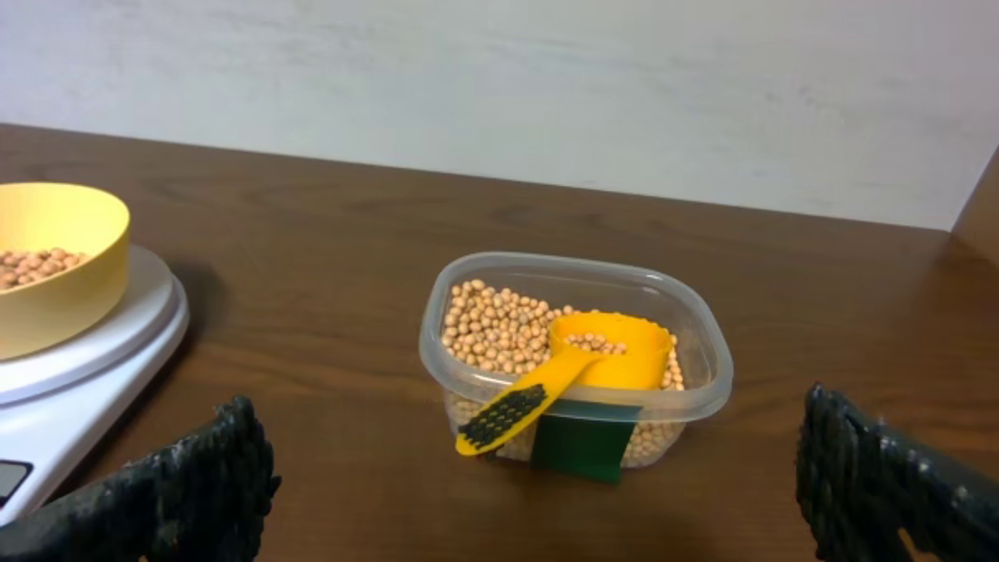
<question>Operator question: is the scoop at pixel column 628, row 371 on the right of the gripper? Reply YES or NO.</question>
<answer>YES</answer>
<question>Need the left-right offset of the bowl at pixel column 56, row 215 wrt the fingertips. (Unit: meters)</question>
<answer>left: 0.274 m</answer>
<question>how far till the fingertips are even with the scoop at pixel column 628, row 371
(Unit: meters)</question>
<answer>~0.149 m</answer>
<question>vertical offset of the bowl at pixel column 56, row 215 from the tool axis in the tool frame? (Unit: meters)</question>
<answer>down: 0.032 m</answer>
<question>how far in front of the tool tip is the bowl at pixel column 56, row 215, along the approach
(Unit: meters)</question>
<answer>~0.219 m</answer>
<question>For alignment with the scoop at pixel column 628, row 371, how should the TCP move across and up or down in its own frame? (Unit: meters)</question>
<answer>right: 0.052 m, then down: 0.090 m</answer>
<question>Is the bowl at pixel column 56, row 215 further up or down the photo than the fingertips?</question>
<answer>up</answer>
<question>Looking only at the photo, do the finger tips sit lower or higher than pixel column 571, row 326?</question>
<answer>lower</answer>
